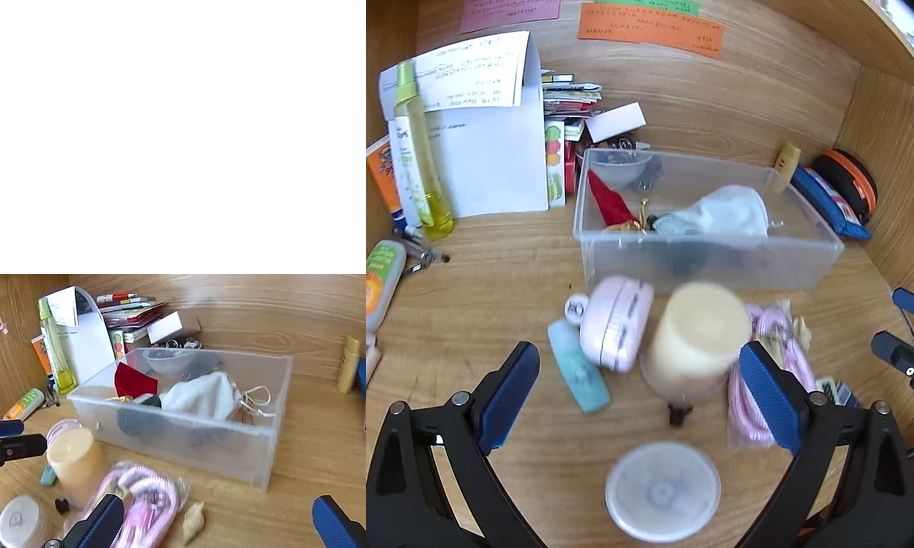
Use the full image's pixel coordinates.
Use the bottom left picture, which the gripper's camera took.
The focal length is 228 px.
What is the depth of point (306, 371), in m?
0.40
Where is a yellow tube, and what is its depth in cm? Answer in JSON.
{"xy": [349, 369], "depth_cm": 31.6}
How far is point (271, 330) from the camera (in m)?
0.37
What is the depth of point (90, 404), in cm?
23.4
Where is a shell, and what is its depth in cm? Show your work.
Pixel: (194, 521)
Endpoints: (181, 524), (205, 523)
Apparent size = √((205 - 181)² + (524 - 523)²) = 24 px
True size ≈ 2.0 cm
Distance from the camera = focal length · true size / apparent size = 228 · 2.0 / 24 = 19.0 cm
